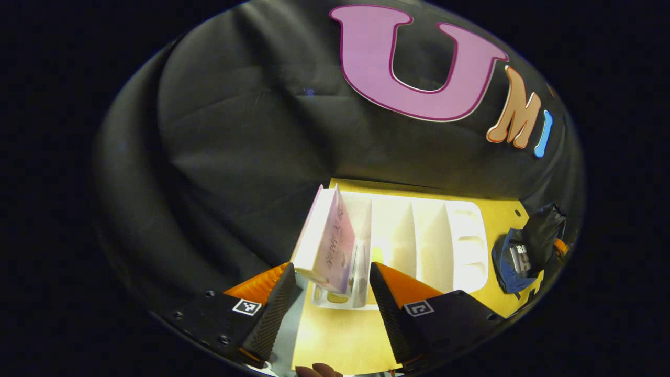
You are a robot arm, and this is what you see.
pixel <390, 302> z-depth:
78 mm.
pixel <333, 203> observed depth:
213 mm.
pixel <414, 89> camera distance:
232 mm.
